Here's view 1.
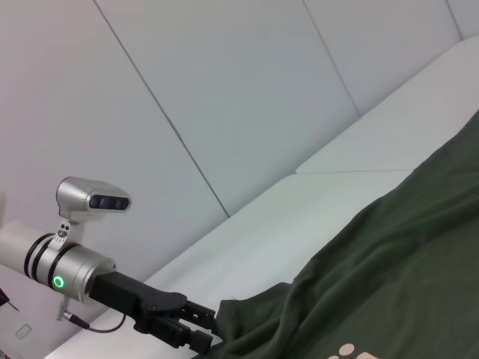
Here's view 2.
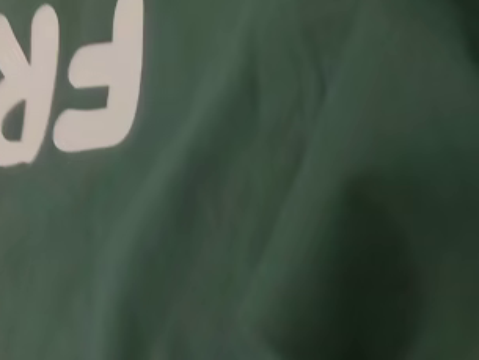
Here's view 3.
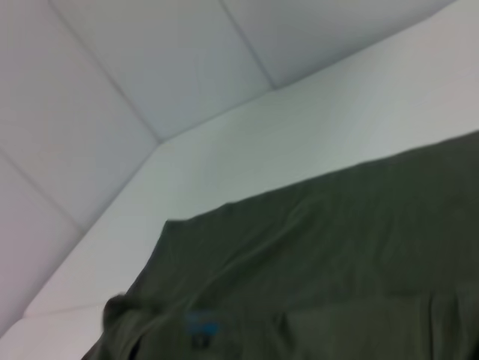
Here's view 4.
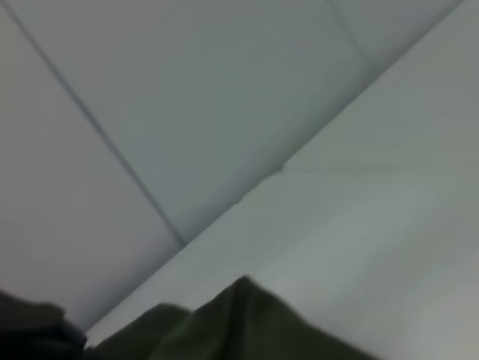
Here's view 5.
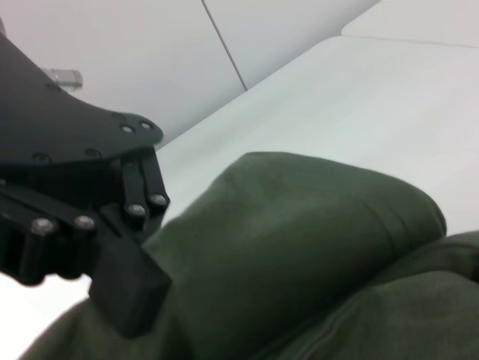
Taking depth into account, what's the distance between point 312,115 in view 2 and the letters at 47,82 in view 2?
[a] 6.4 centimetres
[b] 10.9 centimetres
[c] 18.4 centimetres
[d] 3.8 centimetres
b
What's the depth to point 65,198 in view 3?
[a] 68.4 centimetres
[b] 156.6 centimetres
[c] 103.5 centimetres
c
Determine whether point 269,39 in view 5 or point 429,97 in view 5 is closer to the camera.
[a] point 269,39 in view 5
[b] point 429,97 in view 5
b
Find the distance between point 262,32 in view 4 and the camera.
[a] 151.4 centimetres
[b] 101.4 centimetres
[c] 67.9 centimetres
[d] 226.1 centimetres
b
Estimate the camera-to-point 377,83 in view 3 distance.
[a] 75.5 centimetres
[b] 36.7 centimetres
a
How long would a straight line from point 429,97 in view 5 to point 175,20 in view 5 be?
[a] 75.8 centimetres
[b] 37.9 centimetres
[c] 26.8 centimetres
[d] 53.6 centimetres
b
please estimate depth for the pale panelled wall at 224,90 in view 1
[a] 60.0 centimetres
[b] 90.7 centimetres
b
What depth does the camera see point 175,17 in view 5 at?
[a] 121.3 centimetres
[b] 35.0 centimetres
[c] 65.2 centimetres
c
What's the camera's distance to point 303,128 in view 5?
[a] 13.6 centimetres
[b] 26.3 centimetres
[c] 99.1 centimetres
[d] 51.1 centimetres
d
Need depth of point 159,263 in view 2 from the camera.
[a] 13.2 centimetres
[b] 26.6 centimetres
b
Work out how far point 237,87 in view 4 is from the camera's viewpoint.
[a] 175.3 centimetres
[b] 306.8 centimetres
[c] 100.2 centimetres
c
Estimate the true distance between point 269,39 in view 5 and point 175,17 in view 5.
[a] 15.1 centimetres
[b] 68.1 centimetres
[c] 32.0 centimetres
a
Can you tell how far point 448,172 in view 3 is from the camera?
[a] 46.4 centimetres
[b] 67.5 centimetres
a
